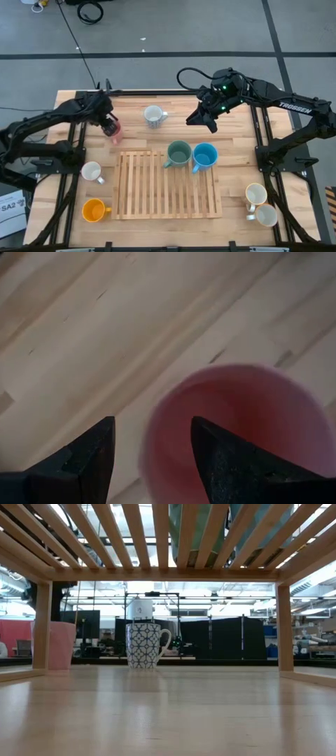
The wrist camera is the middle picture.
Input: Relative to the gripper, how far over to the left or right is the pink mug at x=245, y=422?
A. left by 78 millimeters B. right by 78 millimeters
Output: B. right by 78 millimeters
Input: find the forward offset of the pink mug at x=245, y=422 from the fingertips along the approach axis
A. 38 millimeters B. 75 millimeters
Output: B. 75 millimeters
